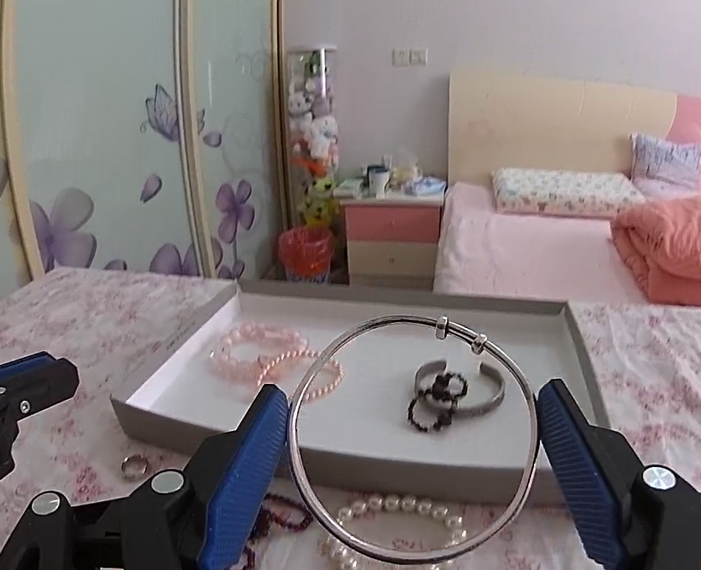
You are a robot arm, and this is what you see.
1. i need the depth for point 630,376
around 31.3 centimetres
2. Estimate the distance from the camera to point 437,386.
around 31.5 centimetres
3. I'd like to know the distance between point 34,363 and point 437,386.
around 25.6 centimetres
4. What is the direct line distance between point 630,376 and point 499,84?
around 196.8 centimetres
5. How far away does point 469,449 sit from the point where this was shot?
around 26.9 centimetres
6. Guess how far point 34,363 is from the lens.
around 16.6 centimetres
7. Who's farther from the camera here, point 273,129 or point 499,84?
point 273,129
